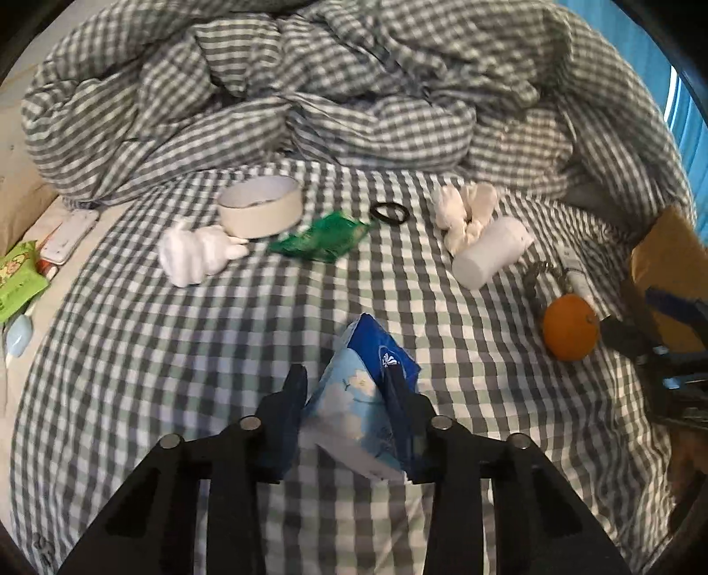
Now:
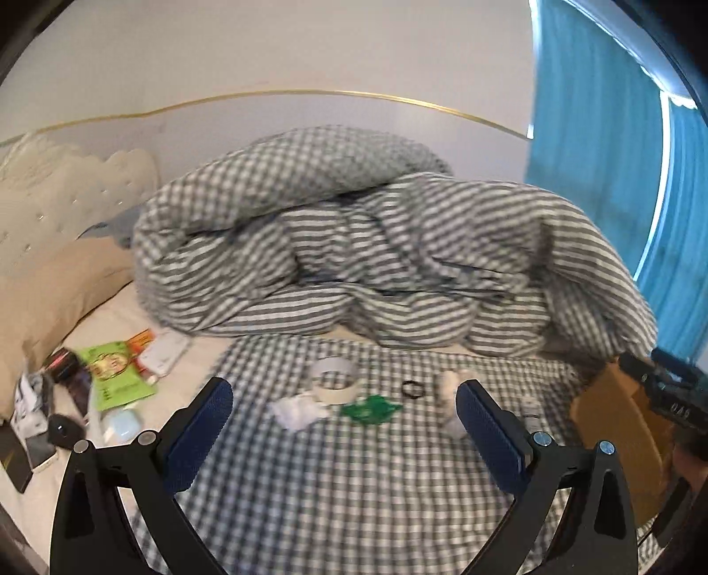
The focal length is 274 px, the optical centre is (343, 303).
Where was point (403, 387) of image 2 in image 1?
[373, 210]
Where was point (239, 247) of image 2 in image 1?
[141, 81]
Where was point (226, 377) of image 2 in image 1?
[117, 235]
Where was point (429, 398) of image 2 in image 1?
[419, 226]
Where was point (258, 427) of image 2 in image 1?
[140, 292]
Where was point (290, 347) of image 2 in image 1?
[207, 182]
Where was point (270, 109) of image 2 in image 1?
out of view
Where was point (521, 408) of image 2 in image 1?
[557, 258]
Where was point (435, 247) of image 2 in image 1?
[401, 26]
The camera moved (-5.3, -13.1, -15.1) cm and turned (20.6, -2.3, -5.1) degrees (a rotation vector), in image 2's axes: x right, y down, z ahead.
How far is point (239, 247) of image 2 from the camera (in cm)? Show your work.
Match in image 1: (141, 81)
Lens distortion: too large to triangulate
Estimated depth ~ 44.4 cm
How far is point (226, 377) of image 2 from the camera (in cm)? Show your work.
Match in image 1: (117, 235)
Lens distortion: too large to triangulate
Estimated depth ~ 39.9 cm
